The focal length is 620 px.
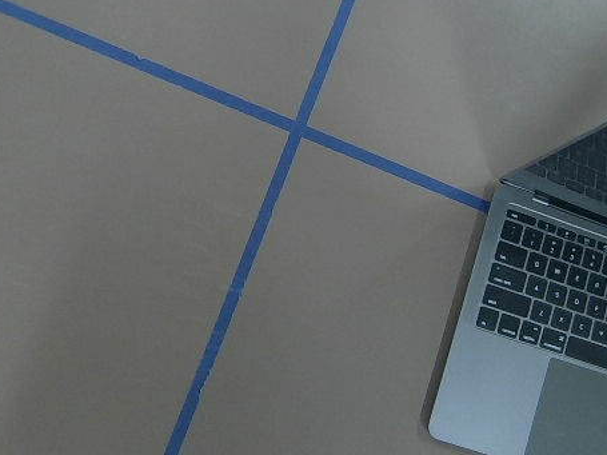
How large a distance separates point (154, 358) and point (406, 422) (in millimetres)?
204

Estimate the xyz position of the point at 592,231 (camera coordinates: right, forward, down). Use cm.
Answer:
(24.8, 52.4, 0.3)

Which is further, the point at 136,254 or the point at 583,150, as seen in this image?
the point at 136,254

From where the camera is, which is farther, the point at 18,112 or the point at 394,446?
the point at 394,446

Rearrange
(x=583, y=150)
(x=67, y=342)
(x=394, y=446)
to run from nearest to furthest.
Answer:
(x=583, y=150)
(x=67, y=342)
(x=394, y=446)

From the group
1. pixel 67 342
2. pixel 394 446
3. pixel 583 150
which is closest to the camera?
pixel 583 150

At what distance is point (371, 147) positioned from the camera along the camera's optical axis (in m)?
0.505

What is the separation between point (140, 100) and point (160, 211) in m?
0.087

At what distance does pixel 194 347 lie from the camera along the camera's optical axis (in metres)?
0.478

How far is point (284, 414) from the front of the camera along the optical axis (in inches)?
19.14

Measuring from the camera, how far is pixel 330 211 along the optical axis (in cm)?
49.8

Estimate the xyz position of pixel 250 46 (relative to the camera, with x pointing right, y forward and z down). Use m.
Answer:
(-0.043, 0.493, -0.146)

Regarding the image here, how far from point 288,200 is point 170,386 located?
0.548ft

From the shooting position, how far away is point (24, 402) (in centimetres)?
45.9

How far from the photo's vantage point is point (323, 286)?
0.495 m

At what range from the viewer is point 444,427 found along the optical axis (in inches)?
19.68

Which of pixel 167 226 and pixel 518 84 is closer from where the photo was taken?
pixel 167 226

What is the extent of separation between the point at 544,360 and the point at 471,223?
12.9 cm

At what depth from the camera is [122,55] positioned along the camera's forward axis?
0.479 meters

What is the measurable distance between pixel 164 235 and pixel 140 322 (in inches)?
2.65

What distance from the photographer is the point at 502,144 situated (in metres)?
0.522

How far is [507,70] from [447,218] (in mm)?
141

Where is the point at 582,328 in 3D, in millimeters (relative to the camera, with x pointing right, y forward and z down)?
(235, 519, 86)
